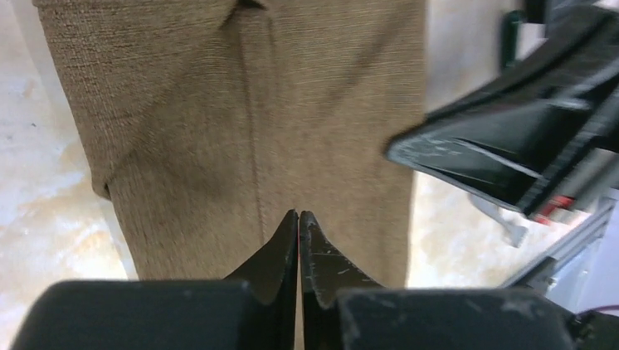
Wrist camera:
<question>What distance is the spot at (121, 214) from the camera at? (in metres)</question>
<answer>0.146 metres.</answer>
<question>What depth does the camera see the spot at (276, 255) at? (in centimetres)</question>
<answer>9.5 centimetres.</answer>
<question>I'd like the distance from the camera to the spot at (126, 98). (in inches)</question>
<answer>5.1 inches.</answer>
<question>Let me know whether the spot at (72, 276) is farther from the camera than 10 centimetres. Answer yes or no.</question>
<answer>Yes.</answer>
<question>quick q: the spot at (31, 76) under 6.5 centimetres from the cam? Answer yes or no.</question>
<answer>No.</answer>
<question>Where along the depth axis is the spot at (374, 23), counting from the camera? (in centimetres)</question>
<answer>17.4 centimetres.</answer>
